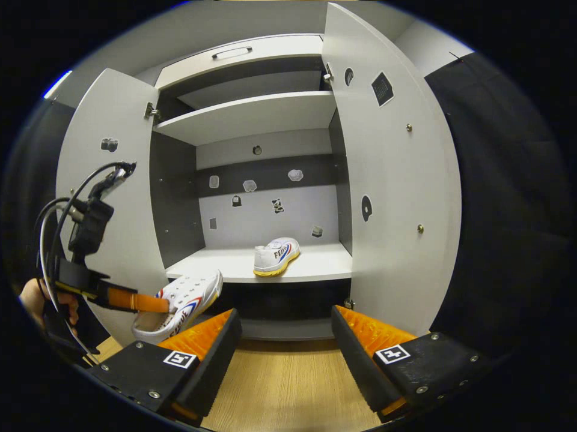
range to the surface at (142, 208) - 14.1in.
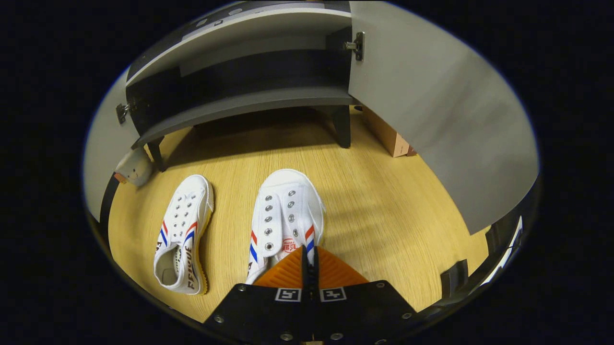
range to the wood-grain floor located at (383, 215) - 8.1in.
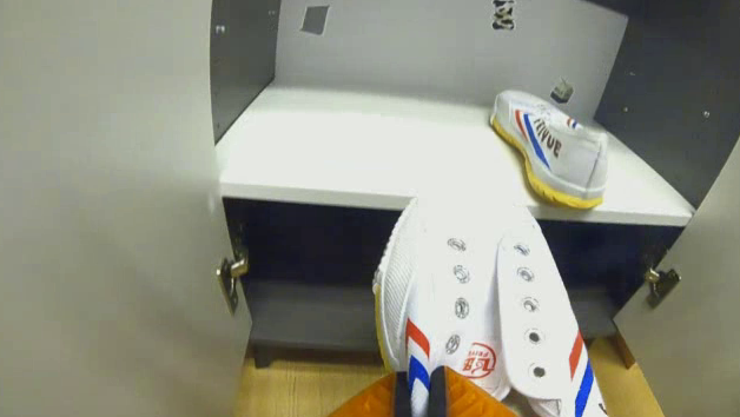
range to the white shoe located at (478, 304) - 6.4in.
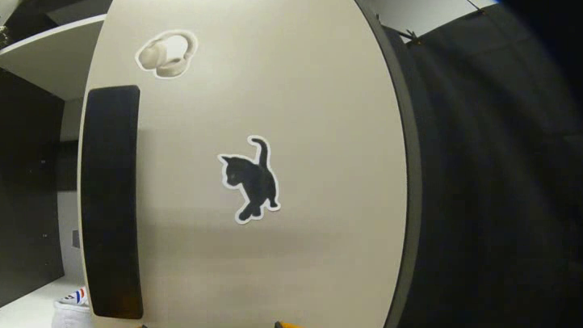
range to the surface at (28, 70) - 9.5in.
